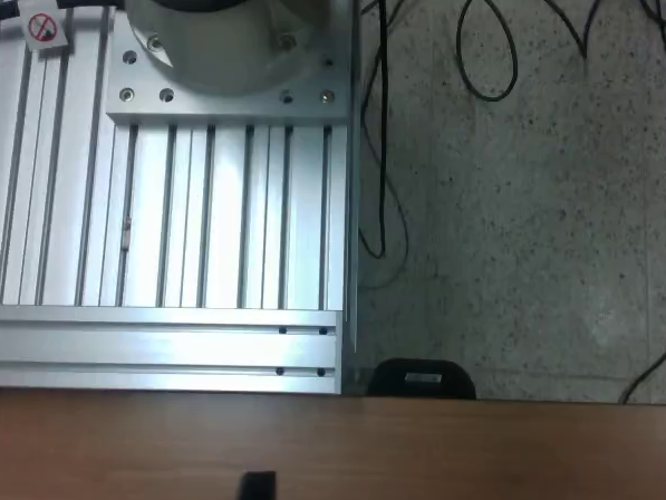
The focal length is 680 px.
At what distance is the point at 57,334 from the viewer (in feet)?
1.631

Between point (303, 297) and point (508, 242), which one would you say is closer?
point (303, 297)

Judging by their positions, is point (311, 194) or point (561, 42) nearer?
point (311, 194)

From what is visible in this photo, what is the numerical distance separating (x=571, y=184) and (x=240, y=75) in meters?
0.985

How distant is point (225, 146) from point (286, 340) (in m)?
0.157

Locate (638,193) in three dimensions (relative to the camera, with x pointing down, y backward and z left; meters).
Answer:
(-0.107, -1.308, -0.580)

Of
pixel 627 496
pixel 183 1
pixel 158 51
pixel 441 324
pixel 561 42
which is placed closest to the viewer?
pixel 183 1

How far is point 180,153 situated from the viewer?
1.719 feet

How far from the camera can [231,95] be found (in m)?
0.504

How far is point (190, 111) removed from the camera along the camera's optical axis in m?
0.505

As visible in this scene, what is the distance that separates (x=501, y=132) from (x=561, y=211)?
194 mm

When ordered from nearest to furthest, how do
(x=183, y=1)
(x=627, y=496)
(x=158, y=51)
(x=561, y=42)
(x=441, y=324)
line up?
1. (x=183, y=1)
2. (x=158, y=51)
3. (x=627, y=496)
4. (x=441, y=324)
5. (x=561, y=42)

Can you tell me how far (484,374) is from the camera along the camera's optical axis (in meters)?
1.249

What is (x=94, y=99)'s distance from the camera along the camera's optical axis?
0.538m

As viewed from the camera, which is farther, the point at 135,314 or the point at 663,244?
the point at 663,244

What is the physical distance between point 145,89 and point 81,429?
10.59 inches

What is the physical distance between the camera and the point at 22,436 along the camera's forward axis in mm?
543

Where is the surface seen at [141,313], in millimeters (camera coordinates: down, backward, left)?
(45, -491, 138)

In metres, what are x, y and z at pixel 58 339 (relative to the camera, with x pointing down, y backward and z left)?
(0.065, -0.496, 0.198)

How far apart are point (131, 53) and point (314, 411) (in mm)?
308

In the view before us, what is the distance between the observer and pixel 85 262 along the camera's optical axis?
51.5 cm

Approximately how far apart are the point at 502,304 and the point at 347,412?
31.43 inches

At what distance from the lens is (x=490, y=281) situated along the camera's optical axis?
1.285m
